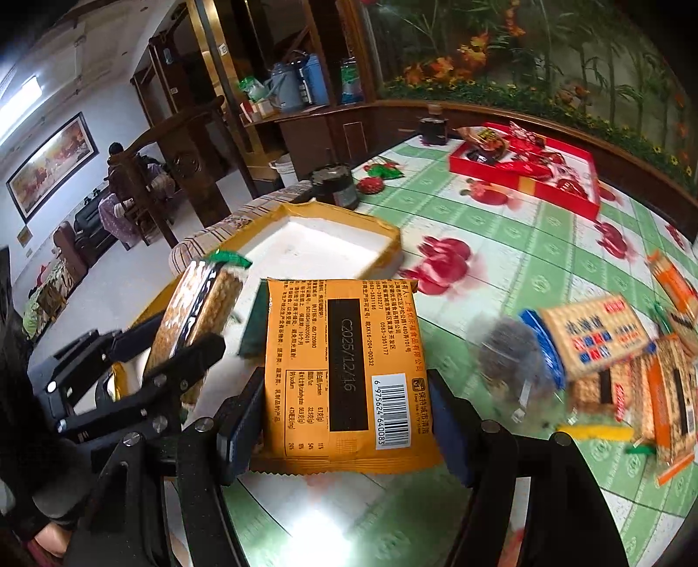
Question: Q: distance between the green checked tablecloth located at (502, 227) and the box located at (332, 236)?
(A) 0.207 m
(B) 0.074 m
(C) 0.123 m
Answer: A

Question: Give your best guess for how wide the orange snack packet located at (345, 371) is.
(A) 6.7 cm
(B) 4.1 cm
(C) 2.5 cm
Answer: A

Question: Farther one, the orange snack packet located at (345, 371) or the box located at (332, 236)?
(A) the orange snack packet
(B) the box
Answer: B

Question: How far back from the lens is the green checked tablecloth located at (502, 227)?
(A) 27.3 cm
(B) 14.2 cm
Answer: A

